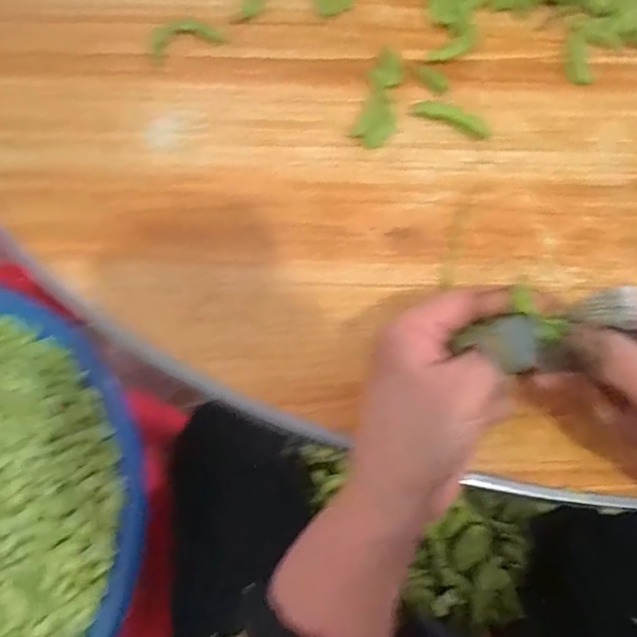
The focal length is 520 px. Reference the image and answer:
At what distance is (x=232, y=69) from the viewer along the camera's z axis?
1.294ft

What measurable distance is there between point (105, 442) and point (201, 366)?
0.515 feet

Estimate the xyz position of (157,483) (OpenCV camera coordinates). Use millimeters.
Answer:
(-165, 170, 535)

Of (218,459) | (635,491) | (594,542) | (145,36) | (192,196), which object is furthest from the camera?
(218,459)

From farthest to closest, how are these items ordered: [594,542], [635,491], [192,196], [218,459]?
[218,459], [594,542], [192,196], [635,491]

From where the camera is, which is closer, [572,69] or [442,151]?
[442,151]

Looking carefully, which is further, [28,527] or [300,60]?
[300,60]

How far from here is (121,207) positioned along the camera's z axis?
333 millimetres

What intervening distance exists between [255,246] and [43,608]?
0.274 m

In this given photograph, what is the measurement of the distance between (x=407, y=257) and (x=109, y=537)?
28.5cm

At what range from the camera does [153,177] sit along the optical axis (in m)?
0.347

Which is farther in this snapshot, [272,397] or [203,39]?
[203,39]

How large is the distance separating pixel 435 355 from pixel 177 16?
0.337 meters

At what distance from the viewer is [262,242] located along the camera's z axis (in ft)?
1.084

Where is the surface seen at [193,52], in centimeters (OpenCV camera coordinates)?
(-9.5, -20.1, 39.4)

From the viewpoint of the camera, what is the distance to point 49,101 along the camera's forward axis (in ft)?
1.219

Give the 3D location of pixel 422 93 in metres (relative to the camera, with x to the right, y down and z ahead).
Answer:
(0.077, -0.166, 0.385)

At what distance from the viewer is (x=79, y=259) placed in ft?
1.016

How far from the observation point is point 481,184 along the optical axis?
1.158ft

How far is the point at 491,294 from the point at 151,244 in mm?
201

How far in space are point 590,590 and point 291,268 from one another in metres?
0.421

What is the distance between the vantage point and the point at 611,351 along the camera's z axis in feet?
0.772

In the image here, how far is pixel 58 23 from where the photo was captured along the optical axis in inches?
15.85
